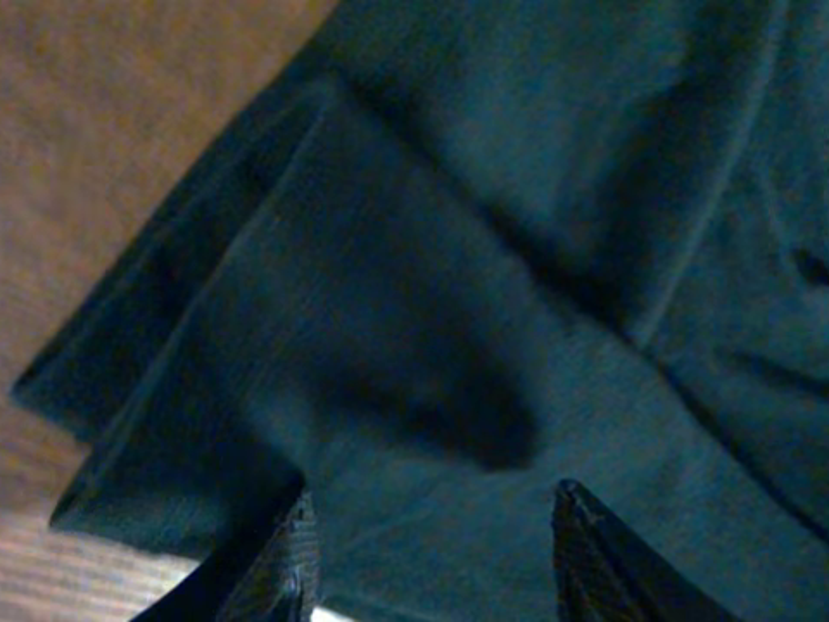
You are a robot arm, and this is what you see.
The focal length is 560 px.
1. Quick one: lateral offset from the jaws to the dark green garment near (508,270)?
1.5 cm to the right
2. In the approach direction, what's the distance between the fingertips and the dark green garment?
roughly 3.6 cm
